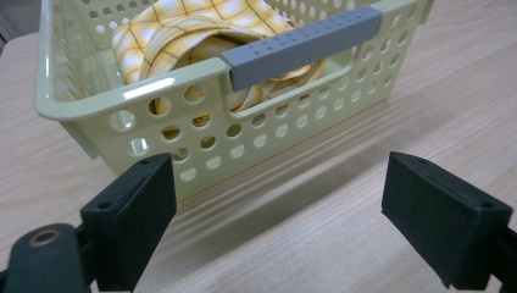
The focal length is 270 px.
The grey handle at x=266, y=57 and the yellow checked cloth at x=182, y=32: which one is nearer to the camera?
grey handle
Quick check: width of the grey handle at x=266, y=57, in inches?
0.6
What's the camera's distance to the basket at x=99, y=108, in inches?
3.4
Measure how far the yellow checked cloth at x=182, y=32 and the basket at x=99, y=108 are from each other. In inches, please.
3.7
